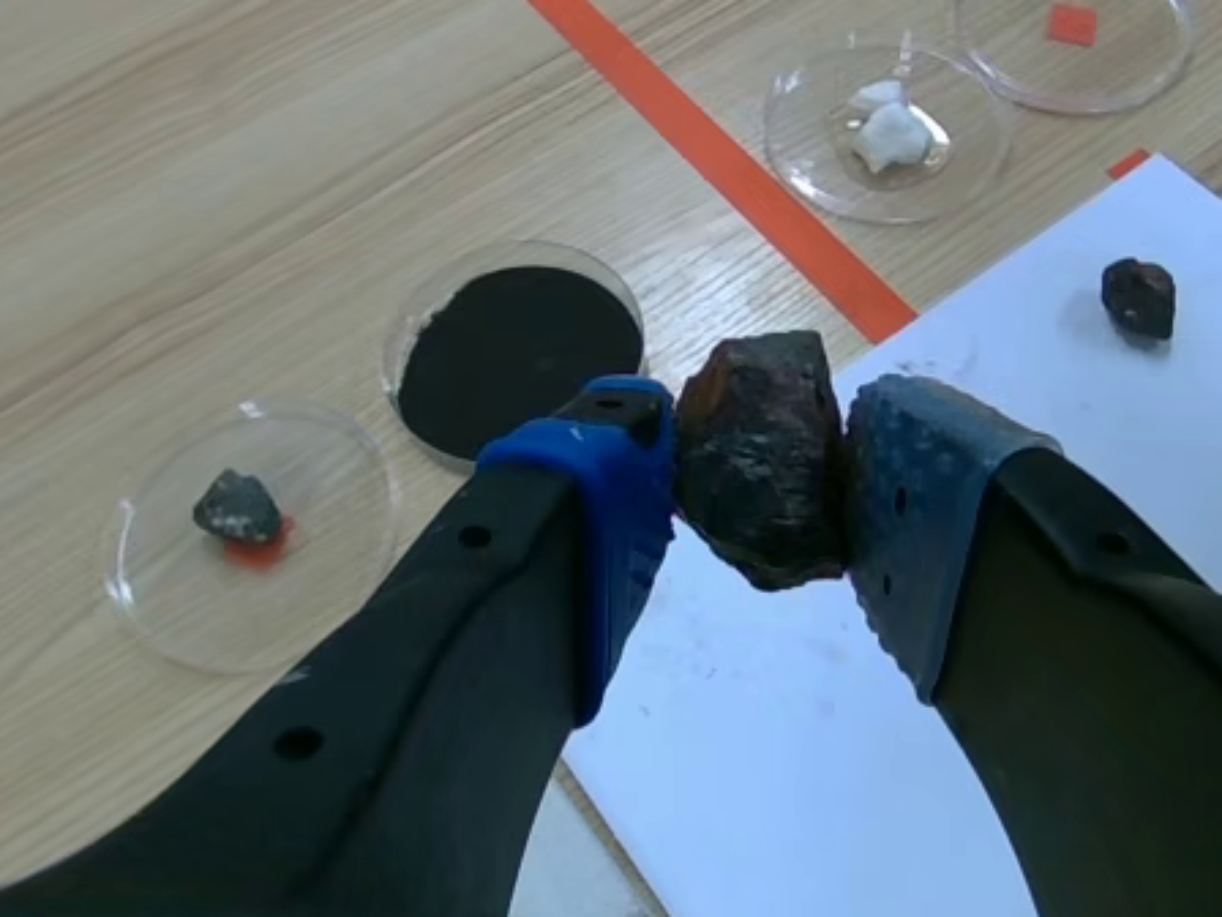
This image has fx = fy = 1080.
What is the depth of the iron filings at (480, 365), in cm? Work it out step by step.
True size: about 8.3 cm
Edge pixels: (400, 409), (613, 293)
Apparent size = sqrt((613 - 400)^2 + (409 - 293)^2) = 243 px
Depth = focal length * true size / apparent size = 1080 * 8.3 / 243 = 36.9 cm
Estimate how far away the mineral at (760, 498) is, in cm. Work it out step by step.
True size: about 3.4 cm
Edge pixels: (751, 336), (766, 589)
Apparent size = sqrt((766 - 751)^2 + (589 - 336)^2) = 253 px
Depth = focal length * true size / apparent size = 1080 * 3.4 / 253 = 14.5 cm
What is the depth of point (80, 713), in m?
0.319
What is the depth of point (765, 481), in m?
0.139
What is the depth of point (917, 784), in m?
0.293
